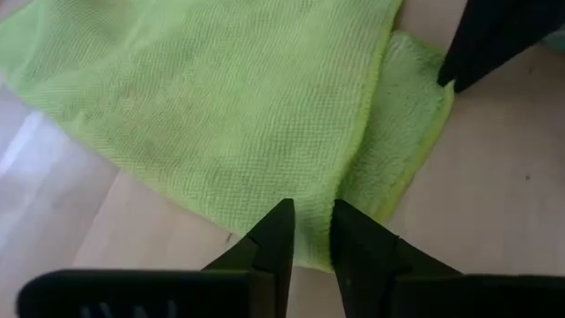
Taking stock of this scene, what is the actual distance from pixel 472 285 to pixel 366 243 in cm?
3.5

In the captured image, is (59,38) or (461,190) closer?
(461,190)

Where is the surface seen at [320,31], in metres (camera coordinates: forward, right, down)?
(0.152, 0.020, -0.065)

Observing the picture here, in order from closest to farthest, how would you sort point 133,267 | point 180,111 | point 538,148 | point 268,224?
point 268,224
point 538,148
point 133,267
point 180,111

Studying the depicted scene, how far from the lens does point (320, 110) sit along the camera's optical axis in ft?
0.44

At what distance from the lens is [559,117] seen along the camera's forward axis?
0.11 metres

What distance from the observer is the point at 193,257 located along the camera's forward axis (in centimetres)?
12.8

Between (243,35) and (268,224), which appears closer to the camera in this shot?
(268,224)

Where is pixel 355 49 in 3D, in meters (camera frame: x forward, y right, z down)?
(0.140, 0.035, -0.052)

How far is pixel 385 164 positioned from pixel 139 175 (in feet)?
0.39

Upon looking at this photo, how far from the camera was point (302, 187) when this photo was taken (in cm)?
12.4

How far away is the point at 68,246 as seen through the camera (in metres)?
0.15

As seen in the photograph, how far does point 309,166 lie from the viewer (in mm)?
127

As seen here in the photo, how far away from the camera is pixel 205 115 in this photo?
0.15 metres

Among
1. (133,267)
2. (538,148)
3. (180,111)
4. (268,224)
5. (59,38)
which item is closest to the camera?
(268,224)

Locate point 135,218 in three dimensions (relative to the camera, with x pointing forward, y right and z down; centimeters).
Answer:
(14.3, -7.1, 2.9)

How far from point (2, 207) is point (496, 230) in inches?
9.70

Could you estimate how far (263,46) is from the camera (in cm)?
16.2

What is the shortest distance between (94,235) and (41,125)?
0.311 feet

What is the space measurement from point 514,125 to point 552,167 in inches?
0.76

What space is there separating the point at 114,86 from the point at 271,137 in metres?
0.11

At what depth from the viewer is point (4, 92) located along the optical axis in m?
0.21

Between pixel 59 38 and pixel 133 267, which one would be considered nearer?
pixel 133 267
